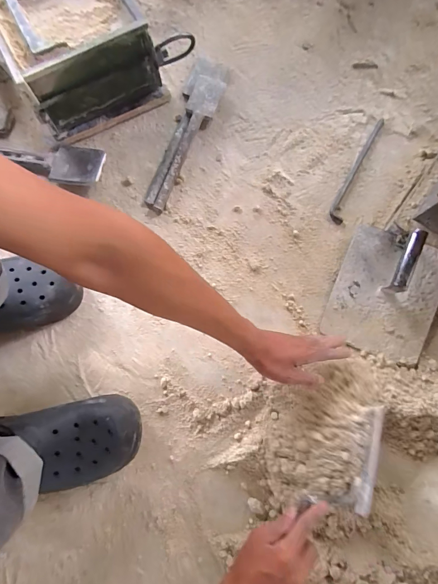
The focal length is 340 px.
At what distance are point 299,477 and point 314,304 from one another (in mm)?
270

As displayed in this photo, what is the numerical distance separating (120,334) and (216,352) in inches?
6.58

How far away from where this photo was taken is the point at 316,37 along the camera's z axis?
705mm

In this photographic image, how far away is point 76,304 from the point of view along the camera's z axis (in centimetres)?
56.0

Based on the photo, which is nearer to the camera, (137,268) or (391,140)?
(137,268)

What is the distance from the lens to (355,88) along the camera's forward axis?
69.2 centimetres

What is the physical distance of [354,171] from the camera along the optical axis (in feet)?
2.144

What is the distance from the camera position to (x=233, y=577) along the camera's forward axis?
0.389 metres

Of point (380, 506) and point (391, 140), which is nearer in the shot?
point (380, 506)

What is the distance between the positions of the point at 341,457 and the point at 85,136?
0.682 metres

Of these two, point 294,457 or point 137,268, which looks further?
point 294,457

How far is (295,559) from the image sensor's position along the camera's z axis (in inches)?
15.62

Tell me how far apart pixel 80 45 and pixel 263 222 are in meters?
0.405

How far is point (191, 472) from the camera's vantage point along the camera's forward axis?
543 mm

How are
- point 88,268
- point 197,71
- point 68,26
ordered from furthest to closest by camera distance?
point 197,71, point 68,26, point 88,268

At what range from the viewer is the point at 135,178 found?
0.632 meters

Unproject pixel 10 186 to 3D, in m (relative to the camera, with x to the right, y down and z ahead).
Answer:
(-0.143, -0.073, 0.233)

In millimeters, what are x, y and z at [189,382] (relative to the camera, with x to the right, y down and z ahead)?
(-50, 150, 564)

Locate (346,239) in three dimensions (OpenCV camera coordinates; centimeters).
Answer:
(22.9, -9.5, 62.1)

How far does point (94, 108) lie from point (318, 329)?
0.567 m

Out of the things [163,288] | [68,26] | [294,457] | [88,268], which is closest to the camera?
[88,268]

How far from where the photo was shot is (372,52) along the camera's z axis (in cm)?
71.3

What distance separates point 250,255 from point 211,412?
0.906 ft
